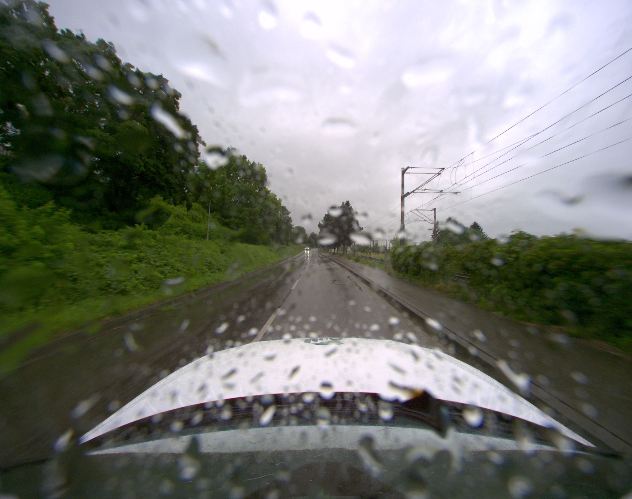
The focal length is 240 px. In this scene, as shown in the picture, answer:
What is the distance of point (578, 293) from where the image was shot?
11.8 feet

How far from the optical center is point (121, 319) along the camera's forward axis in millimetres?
5126

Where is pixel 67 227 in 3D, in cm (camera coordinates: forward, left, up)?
(596, 639, 52)

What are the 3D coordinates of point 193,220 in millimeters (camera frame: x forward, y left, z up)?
(26494, 14212, 3012)

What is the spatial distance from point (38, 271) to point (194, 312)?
407cm

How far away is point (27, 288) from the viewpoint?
4739 mm

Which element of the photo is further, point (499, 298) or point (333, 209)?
point (333, 209)

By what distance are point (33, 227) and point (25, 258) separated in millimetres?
1339

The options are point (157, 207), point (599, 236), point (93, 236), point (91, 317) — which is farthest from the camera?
point (157, 207)

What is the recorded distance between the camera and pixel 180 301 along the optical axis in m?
7.29

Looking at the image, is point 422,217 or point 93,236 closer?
point 93,236

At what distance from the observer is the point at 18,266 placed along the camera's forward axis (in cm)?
479

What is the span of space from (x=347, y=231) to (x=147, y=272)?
121 ft

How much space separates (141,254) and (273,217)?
37.1 m

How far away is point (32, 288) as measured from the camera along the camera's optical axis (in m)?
4.79

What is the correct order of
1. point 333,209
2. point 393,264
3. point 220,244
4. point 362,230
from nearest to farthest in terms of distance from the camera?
point 393,264 → point 220,244 → point 362,230 → point 333,209

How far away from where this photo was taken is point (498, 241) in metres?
5.82

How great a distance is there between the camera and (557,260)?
12.6 feet

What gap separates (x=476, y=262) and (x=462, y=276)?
1.38 meters

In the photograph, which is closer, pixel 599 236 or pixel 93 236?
pixel 599 236

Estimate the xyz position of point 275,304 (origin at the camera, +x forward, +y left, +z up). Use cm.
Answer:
(672, 126, -157)

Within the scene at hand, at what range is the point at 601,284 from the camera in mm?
3345

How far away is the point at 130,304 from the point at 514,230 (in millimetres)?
8912
